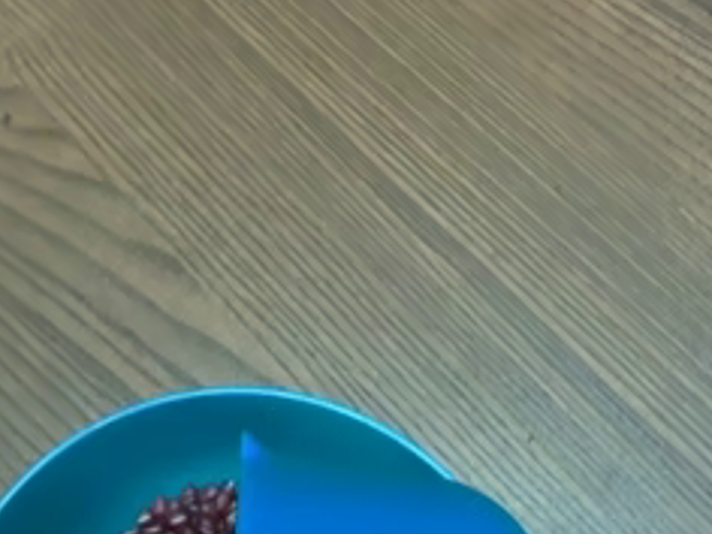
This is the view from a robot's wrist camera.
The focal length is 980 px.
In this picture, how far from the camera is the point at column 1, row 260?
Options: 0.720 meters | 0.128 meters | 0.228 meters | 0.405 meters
0.405 meters
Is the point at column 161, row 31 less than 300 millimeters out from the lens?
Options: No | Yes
No
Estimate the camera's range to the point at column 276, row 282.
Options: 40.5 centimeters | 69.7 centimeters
40.5 centimeters
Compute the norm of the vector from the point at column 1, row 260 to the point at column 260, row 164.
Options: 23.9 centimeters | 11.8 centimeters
11.8 centimeters
